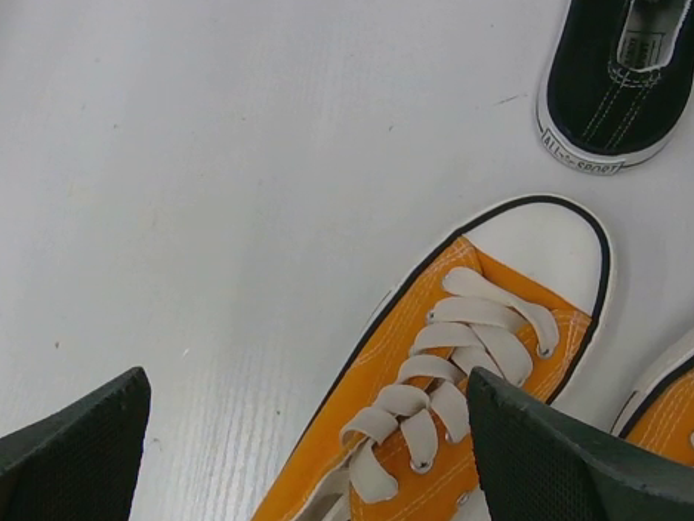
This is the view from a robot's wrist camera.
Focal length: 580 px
> Would moving right or moving left take the gripper away from the orange shoe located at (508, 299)?
Left.
> The black canvas sneaker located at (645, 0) is where the orange shoe has to end up. Which way does it move, left or right?
Right.
> To get the orange shoe onto the black canvas sneaker, is the required image direction down or up?
Up.
